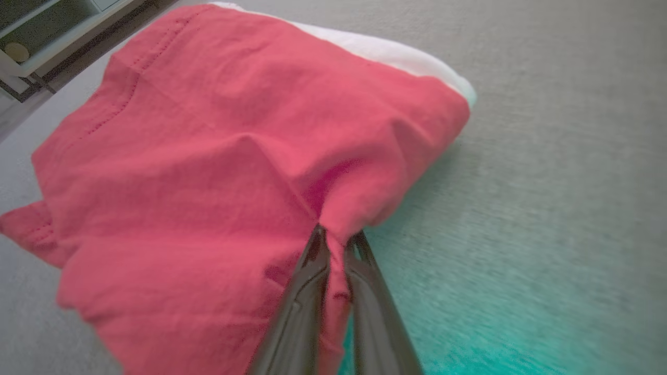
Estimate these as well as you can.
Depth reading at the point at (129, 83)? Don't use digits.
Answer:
twelve centimetres
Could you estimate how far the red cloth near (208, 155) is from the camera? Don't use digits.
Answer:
ten centimetres
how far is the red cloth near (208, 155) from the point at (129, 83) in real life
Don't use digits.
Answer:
seven centimetres
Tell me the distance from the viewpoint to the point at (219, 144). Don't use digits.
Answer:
ten centimetres
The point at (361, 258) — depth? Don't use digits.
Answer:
eight centimetres
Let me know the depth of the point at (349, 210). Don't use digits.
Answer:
eight centimetres
